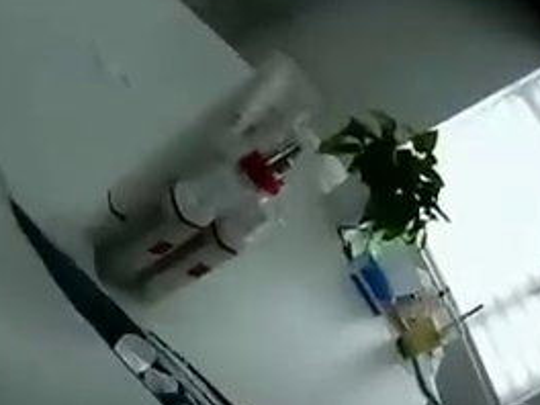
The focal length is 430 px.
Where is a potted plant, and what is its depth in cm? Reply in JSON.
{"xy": [391, 158], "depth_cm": 109.2}
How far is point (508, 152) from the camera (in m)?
2.233
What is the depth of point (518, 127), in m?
2.210
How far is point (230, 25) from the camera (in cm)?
295.5
